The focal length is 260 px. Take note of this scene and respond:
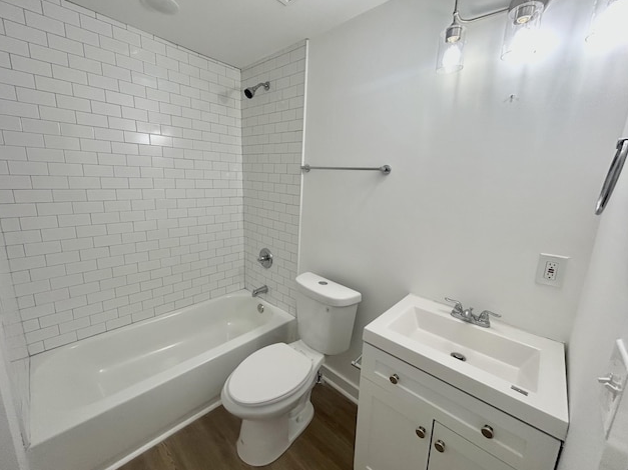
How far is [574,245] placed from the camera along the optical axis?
97 centimetres

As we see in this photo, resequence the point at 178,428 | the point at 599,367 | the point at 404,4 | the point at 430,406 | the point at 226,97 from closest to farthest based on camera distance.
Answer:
the point at 599,367, the point at 430,406, the point at 404,4, the point at 178,428, the point at 226,97

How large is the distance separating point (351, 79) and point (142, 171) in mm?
1484

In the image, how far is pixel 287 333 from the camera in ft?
6.66

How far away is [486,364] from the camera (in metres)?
1.08

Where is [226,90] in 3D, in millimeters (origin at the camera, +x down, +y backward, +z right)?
(-1163, -2112, -702)

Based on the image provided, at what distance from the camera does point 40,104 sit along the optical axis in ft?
4.57

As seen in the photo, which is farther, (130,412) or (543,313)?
(130,412)

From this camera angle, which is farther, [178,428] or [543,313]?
[178,428]

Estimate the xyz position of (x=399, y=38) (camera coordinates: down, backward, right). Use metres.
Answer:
(-0.99, -1.33, 0.43)

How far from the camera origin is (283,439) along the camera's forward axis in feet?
4.71

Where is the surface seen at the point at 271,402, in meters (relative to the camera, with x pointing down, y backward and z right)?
(0.80, -1.24, -0.20)

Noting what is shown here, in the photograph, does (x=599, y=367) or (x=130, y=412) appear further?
(x=130, y=412)

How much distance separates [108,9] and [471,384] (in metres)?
2.47

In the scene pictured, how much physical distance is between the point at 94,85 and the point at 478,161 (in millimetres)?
2120

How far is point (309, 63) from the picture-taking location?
1717 mm

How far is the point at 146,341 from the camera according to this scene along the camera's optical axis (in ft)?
6.41

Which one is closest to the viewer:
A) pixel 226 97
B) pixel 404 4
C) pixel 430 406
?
pixel 430 406

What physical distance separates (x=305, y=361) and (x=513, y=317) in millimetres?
1032

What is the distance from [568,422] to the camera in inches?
27.4

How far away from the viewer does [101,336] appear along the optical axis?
1754mm

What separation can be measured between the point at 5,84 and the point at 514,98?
2345 mm

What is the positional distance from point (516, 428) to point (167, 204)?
7.19 ft
